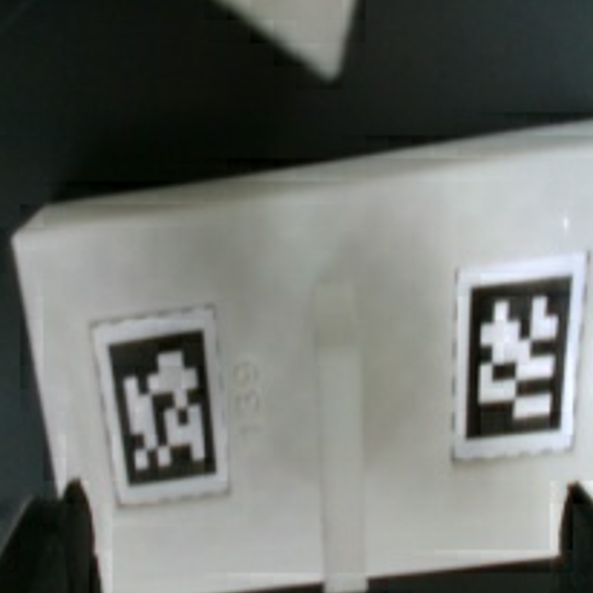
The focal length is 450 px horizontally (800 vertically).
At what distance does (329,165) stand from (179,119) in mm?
33

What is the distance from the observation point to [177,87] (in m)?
0.10

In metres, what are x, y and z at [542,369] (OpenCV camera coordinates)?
(0.051, 0.008, 0.093)

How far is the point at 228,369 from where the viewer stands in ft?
0.32

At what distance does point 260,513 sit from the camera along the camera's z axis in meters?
0.10

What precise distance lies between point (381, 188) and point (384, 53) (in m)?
0.02

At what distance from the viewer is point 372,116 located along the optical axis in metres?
0.10

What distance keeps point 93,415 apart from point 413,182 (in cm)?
7.3

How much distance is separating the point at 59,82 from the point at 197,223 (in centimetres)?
3.6

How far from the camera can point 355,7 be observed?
0.09 m

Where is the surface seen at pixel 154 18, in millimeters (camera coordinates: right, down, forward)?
(-29, -32, 94)

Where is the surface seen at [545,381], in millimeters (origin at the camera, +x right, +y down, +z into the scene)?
(51, 10, 94)

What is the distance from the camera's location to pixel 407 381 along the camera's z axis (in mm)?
95

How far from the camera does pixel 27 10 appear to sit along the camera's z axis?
94mm

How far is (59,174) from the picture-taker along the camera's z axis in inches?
3.97

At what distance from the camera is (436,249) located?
89 millimetres
